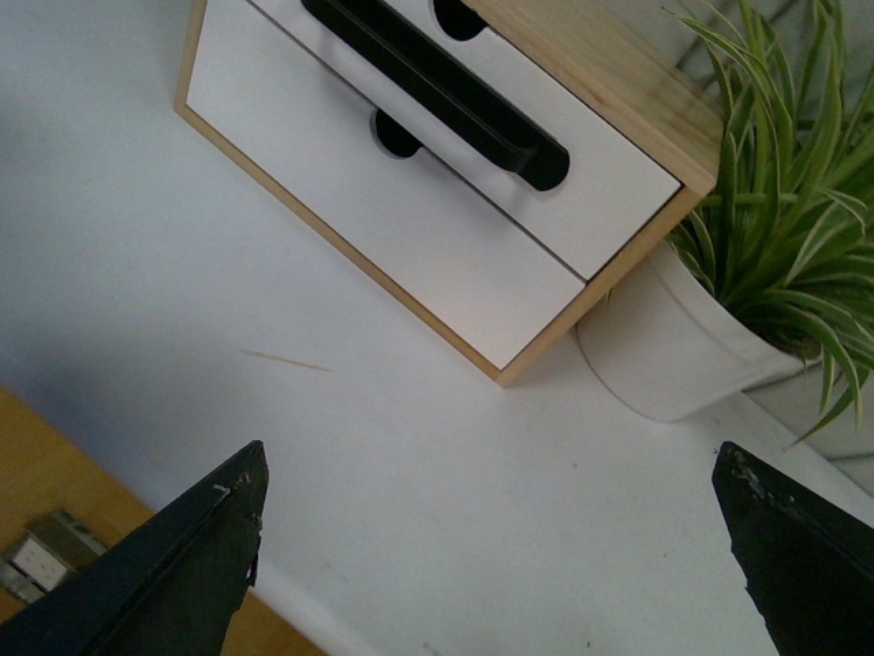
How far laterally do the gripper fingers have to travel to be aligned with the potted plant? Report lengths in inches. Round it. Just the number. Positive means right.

+10

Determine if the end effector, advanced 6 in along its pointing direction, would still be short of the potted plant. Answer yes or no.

Yes

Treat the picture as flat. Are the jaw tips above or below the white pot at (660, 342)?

Below

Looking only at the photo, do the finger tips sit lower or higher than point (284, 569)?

Higher

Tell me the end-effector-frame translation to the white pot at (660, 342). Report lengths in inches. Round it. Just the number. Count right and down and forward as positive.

[+7, +6, +12]

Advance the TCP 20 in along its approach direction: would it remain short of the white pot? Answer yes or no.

No

